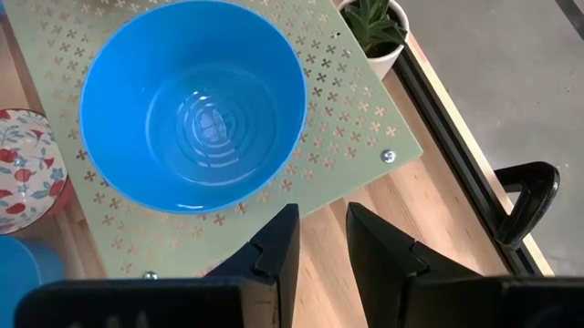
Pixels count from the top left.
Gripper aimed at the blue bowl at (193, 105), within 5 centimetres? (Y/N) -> N
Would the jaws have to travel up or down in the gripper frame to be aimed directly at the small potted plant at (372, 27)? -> up
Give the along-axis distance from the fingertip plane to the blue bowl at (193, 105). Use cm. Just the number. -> 10.5
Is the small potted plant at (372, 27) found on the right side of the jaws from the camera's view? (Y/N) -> Y
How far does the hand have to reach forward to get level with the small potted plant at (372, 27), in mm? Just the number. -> 209
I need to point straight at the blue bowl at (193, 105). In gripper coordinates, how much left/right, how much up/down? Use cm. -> 8.1 left, 2.4 up
